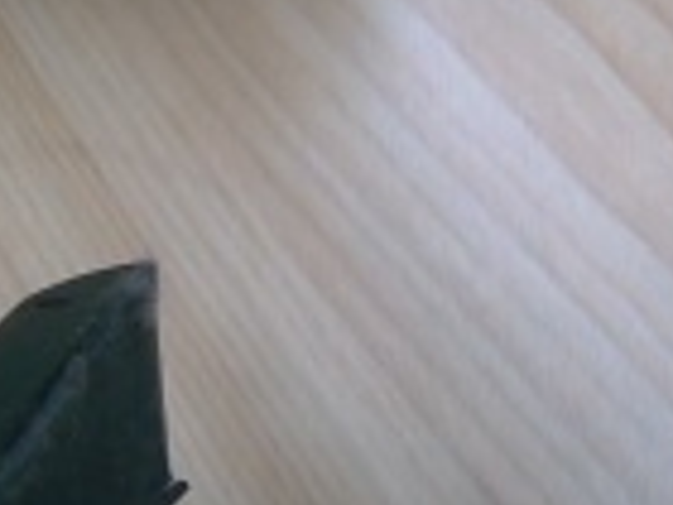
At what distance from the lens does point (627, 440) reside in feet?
0.494

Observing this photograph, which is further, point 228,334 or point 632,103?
point 632,103

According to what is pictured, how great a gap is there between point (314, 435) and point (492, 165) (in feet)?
0.168

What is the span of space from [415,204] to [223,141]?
0.101 feet

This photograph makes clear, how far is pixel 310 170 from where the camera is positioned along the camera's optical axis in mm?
162

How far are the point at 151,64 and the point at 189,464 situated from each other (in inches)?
2.46

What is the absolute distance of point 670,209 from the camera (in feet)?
0.542

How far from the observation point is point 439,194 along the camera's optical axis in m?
0.163

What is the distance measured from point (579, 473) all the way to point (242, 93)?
7.7 cm

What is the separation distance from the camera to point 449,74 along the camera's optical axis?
0.560 ft

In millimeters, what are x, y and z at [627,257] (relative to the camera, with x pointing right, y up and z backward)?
(46, -1, -161)

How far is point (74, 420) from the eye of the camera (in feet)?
0.259

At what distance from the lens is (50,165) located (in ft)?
0.521

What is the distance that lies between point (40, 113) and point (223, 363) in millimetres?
48

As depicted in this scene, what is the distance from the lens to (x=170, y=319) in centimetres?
15.2

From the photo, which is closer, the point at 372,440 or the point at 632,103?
the point at 372,440

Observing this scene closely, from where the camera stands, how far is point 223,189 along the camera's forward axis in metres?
0.160

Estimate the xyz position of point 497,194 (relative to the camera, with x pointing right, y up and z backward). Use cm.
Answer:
(2.6, 0.9, -16.3)

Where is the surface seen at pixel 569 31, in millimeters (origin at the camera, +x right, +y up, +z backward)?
(40, 38, -176)

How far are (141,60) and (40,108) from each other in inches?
0.67
